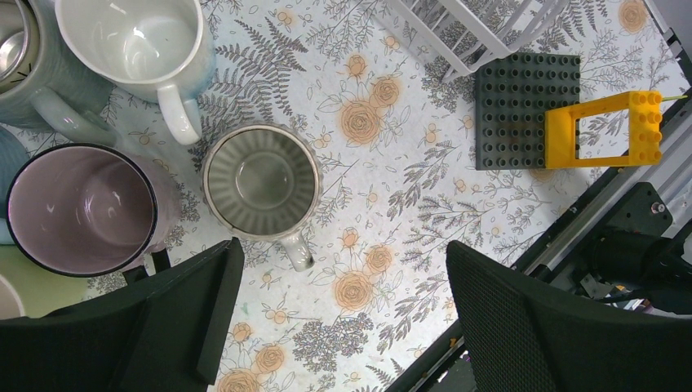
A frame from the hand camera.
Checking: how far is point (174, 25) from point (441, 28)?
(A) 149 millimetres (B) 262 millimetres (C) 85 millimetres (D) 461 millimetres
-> (B) 262 millimetres
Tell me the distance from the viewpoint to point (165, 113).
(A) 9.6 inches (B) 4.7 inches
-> (A) 9.6 inches
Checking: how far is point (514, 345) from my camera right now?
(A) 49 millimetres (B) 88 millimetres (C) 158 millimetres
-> (B) 88 millimetres
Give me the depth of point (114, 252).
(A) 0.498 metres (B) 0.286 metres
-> (B) 0.286 metres
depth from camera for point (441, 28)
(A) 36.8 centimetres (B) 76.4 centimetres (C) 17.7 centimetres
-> (A) 36.8 centimetres
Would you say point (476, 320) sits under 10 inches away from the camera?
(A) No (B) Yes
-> (B) Yes
